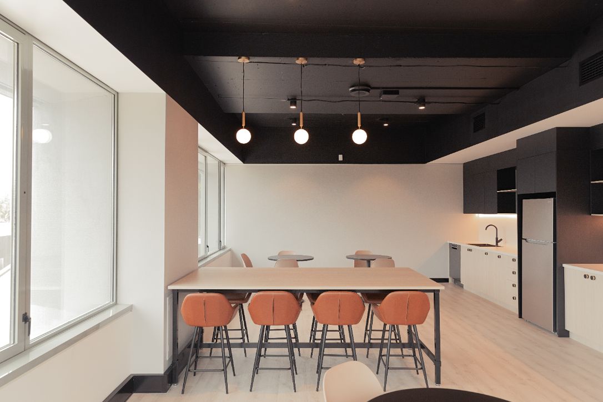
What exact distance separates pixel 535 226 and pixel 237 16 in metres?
4.57

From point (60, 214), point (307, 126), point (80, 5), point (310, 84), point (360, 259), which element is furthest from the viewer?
point (307, 126)

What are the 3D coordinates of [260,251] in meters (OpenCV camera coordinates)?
(-0.87, 1.06, 8.63)

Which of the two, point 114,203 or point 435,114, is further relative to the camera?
point 435,114

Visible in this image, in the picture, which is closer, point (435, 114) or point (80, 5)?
point (80, 5)

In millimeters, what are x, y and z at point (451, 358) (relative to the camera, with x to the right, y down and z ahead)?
(1570, 1652, 4277)

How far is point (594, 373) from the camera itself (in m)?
3.89

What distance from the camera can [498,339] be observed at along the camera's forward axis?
16.2ft

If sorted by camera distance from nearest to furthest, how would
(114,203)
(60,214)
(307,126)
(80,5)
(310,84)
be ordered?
1. (80,5)
2. (60,214)
3. (114,203)
4. (310,84)
5. (307,126)

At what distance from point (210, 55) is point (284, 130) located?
4.65 m

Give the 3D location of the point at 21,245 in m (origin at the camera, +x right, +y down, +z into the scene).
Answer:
(-1.59, 0.25, 2.33)

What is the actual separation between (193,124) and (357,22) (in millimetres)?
2089

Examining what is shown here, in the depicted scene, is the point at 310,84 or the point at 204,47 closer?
the point at 204,47

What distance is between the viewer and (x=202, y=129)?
16.7 ft

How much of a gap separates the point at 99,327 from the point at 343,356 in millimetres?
2243

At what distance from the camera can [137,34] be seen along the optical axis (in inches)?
113

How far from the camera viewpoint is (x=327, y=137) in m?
8.51

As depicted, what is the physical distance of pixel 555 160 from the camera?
507cm

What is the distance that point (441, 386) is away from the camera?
11.8 feet

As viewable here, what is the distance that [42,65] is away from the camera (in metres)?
2.59

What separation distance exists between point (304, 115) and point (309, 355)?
4253 millimetres

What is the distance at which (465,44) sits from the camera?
12.7ft

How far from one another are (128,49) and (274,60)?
5.37 feet
